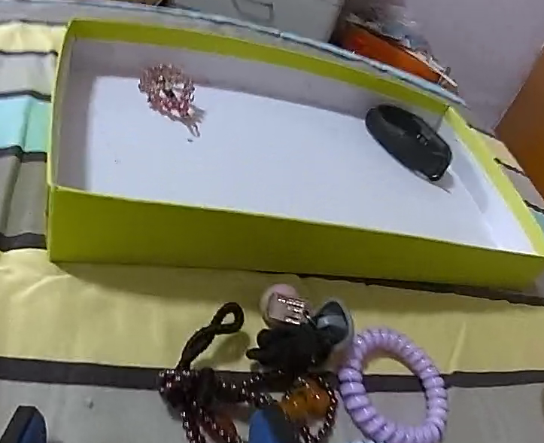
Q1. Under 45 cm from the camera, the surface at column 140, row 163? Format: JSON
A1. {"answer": true}

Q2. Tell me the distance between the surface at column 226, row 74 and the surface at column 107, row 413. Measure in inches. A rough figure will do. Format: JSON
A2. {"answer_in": 9}

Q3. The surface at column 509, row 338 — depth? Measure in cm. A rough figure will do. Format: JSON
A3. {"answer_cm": 23}

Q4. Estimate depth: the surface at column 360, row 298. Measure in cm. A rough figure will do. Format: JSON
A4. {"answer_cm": 20}

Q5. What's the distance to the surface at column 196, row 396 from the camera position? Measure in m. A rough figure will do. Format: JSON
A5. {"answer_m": 0.13}

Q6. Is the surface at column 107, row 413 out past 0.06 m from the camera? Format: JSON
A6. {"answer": true}

